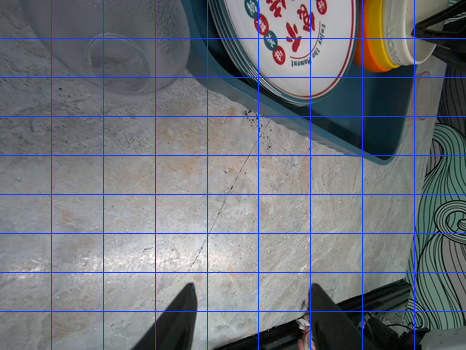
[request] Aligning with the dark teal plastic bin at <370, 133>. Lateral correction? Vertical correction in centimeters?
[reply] right 21.4 and up 0.1
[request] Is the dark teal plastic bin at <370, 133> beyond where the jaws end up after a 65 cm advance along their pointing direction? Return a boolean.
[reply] false
